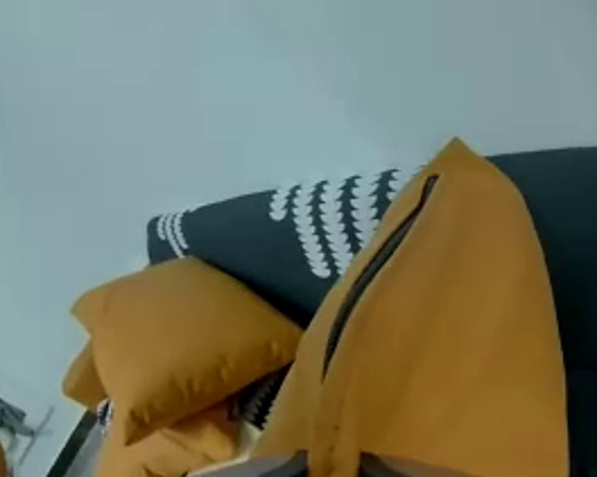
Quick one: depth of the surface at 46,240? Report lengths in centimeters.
~153.5 centimeters
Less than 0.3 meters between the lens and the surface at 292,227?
no
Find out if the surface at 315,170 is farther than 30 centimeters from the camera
yes
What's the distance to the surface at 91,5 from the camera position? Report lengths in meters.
~0.560 meters
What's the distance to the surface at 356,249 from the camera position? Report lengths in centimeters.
~54.7 centimeters
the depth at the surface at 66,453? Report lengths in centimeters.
~157.8 centimeters
